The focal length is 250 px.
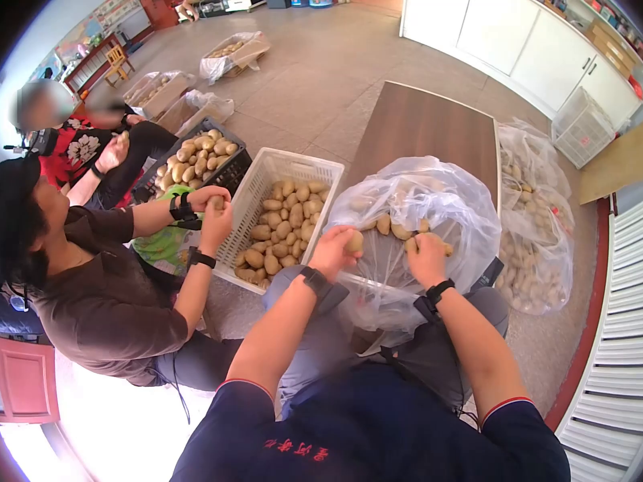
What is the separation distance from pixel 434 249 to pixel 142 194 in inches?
43.48

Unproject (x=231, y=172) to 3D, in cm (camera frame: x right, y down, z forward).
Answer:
(-34.3, -26.3, 86.8)

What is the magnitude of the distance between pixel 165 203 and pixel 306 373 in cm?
55.9

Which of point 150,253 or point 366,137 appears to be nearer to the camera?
point 150,253

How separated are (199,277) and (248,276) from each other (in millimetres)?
321

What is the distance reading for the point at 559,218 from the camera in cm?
82.3

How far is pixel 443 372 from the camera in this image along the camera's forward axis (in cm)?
43.4

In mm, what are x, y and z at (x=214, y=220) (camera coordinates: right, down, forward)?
(-257, -51, 558)

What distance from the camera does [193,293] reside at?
0.492 m

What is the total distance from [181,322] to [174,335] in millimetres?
33

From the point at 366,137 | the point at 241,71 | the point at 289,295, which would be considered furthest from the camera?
the point at 241,71

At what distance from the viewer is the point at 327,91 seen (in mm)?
1276

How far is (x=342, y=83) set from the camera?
130.2 centimetres

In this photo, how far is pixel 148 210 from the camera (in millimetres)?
554

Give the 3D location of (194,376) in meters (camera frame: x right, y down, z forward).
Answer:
(-0.296, 0.304, 0.448)

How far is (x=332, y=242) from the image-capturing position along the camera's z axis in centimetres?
50.7

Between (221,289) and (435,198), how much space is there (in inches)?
33.87

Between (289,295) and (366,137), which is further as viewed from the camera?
(366,137)

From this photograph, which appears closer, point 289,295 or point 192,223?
point 289,295

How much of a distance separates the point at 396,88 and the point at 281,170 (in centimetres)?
64.5

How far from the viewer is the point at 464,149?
0.780 meters

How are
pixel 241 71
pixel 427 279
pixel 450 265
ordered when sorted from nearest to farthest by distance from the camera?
pixel 427 279 → pixel 450 265 → pixel 241 71

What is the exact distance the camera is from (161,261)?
64.5 cm
